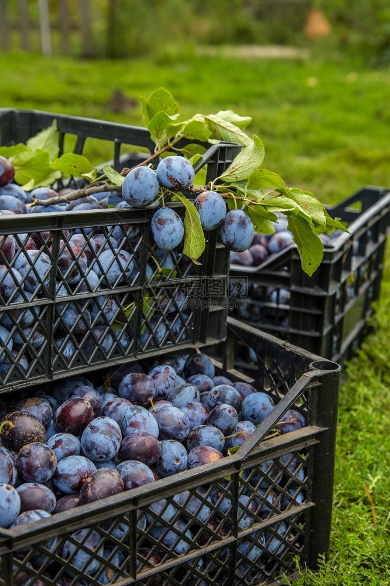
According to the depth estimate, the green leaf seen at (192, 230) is 94.0 cm from the camera.
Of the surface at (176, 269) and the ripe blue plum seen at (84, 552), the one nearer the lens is the ripe blue plum seen at (84, 552).
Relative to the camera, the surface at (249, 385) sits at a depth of 108.9 cm.
